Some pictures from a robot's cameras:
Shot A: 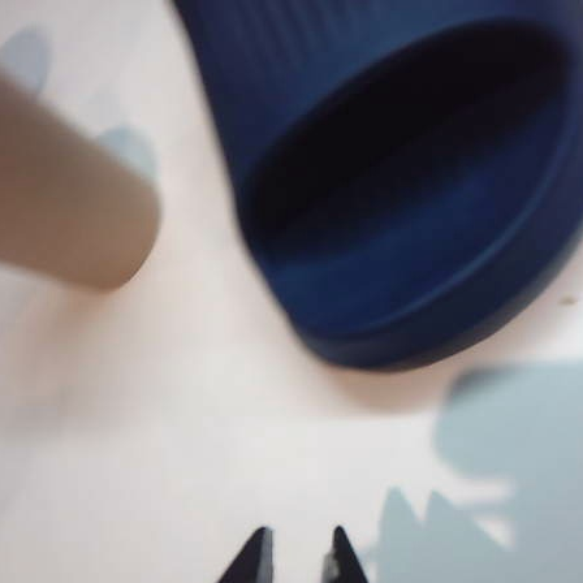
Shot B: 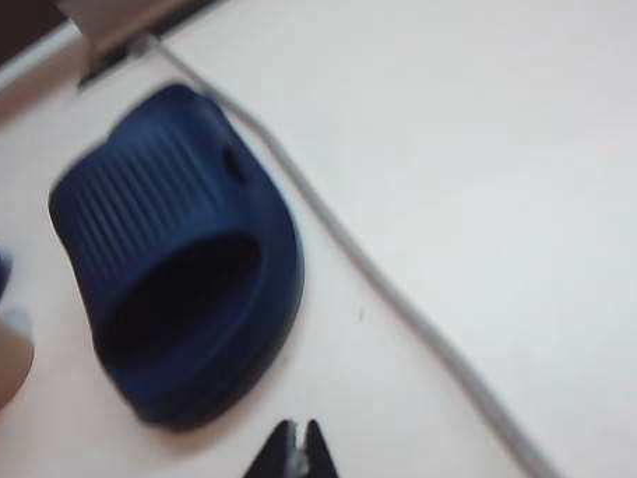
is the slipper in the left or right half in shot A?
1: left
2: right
2

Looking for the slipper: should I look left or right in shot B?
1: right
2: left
2

